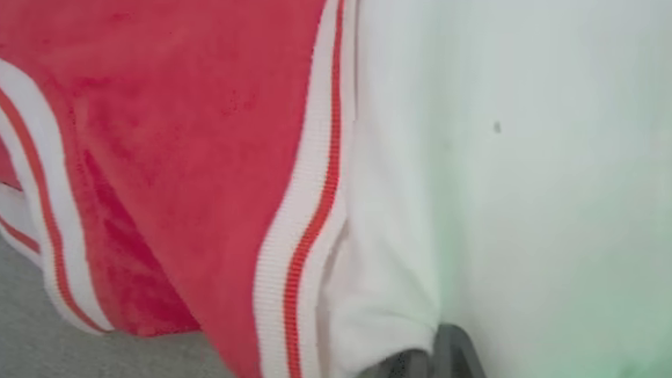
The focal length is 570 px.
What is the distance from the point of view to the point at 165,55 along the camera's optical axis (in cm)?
17.8

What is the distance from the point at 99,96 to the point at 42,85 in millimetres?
16

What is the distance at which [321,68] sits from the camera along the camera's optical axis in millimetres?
138

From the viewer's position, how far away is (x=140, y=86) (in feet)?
0.581

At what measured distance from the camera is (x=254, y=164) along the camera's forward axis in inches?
6.12

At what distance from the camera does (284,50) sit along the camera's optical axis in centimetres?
16.3

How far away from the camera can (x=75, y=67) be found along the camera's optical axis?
0.609 ft

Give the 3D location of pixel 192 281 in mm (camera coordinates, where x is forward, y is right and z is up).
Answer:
(148, -35, -23)

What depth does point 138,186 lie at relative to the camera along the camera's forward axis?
0.164 metres

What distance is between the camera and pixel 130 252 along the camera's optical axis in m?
0.163

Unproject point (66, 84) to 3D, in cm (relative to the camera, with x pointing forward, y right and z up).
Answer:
(18.4, -7.8, 3.0)

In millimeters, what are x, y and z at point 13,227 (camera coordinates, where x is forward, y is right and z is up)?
(191, -99, -13)

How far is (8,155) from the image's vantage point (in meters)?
0.186
